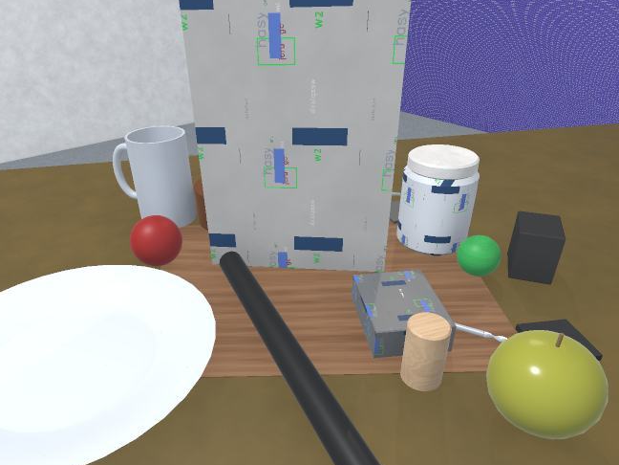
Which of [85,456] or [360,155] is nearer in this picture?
[85,456]

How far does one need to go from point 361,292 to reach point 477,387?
4.81 inches

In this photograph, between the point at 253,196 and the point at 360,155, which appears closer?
the point at 360,155

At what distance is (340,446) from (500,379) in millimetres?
117

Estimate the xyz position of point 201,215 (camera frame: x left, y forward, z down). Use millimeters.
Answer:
(139, 589, -21)

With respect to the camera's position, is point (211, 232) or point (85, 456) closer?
point (85, 456)

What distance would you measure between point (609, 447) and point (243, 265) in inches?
13.00

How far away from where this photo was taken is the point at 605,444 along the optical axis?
322 millimetres

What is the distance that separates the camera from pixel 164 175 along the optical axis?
1.829ft

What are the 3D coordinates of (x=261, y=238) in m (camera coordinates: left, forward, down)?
(0.052, 0.496, 0.007)

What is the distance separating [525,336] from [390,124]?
21.2 centimetres

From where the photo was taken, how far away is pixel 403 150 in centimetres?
85.5

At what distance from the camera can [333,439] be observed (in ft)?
0.964

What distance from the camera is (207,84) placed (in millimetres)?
423

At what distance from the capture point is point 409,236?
53.4 centimetres

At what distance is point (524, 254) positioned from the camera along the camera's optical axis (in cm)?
48.0

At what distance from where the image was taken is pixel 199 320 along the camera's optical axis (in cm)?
40.5
